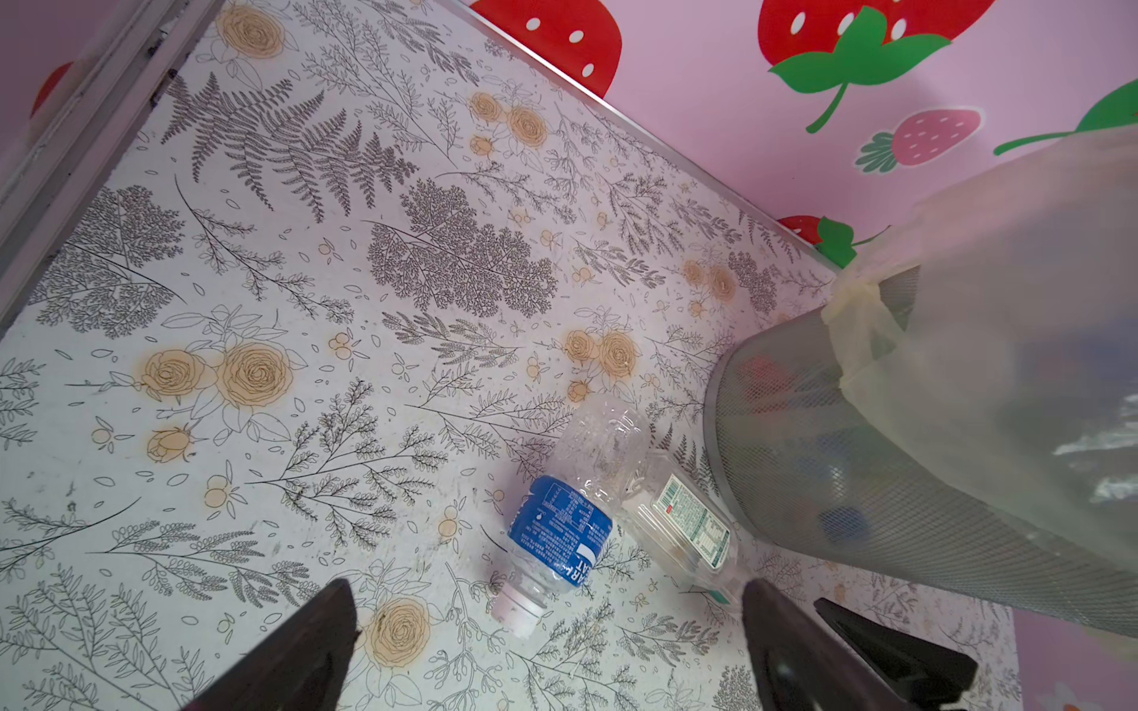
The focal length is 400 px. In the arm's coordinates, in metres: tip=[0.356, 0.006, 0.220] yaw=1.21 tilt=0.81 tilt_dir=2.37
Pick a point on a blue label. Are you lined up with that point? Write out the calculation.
Blue label: at (563, 529)
Where the gripper would land, going straight down: (429, 527)
Gap right in the picture ≈ 0.076 m
Gap up in the picture ≈ 0.001 m
Picture right, in the arm's axes = (cos(yaw), sin(yaw)) = (cos(1.21), sin(1.21)) = (0.353, 0.936)
Picture up, in the arm's axes = (-sin(yaw), cos(yaw)) = (-0.936, 0.353)
Move = gap right × picture right + gap up × picture up = 0.076 × (0.353, 0.936) + 0.001 × (-0.936, 0.353) = (0.026, 0.071) m
New position = tip + move = (0.356, 0.006) + (0.026, 0.071) = (0.382, 0.077) m
Distance to move = √(0.026² + 0.071²) = 0.076 m
Lined up (within 0.02 m)? 0.076 ≥ 0.02, so no
